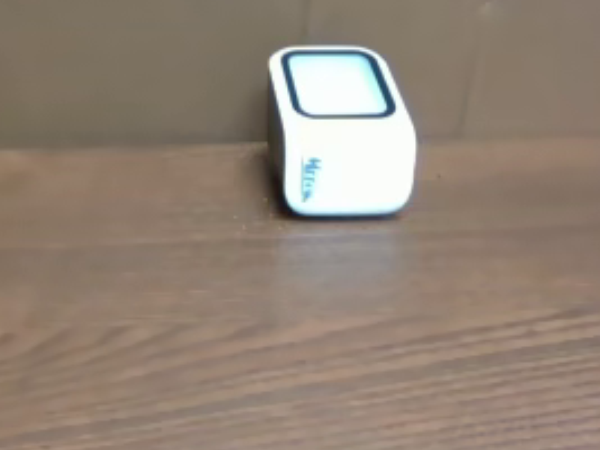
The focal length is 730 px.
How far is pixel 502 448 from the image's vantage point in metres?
0.347

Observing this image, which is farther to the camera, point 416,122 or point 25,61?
point 416,122

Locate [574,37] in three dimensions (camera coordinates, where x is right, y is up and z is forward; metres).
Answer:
(0.224, 0.156, 0.663)

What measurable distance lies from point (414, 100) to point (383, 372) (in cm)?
33.2

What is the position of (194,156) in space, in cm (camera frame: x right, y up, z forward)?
(-8.8, 5.6, 59.8)

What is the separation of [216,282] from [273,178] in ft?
0.503

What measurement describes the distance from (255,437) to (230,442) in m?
0.012

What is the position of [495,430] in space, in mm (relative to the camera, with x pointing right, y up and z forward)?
(88, -96, 357)

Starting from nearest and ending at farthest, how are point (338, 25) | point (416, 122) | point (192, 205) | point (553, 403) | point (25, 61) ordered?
point (553, 403) < point (192, 205) < point (25, 61) < point (338, 25) < point (416, 122)

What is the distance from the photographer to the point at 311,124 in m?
0.503

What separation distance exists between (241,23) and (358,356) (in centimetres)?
31.3

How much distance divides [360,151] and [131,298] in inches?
7.30

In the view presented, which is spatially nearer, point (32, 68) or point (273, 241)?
point (273, 241)

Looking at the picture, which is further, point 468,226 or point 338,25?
point 338,25

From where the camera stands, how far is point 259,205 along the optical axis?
531 mm

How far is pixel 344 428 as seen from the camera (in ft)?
1.134

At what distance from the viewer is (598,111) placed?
2.309 feet

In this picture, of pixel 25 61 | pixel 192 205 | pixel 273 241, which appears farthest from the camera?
pixel 25 61

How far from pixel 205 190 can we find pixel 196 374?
0.211 meters

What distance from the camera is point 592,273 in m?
0.494

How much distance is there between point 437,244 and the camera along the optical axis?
50.8 centimetres

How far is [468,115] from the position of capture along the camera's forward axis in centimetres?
67.7

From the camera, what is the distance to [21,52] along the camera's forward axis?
55.9cm
